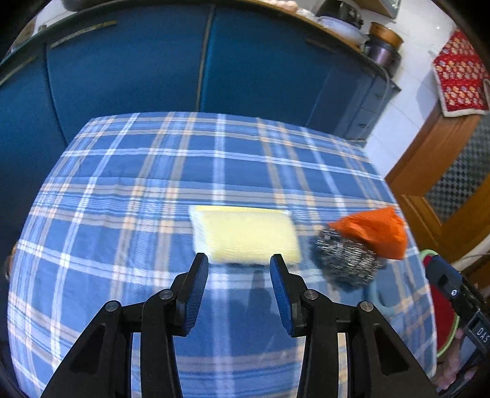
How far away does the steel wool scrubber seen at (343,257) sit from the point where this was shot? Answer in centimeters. 13.6 cm
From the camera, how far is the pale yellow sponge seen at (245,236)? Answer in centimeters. 14.7 cm
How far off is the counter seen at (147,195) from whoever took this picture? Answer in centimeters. 17.4 cm
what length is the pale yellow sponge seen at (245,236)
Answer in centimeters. 8.6 cm
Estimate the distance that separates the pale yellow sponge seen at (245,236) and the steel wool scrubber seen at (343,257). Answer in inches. 3.3 in
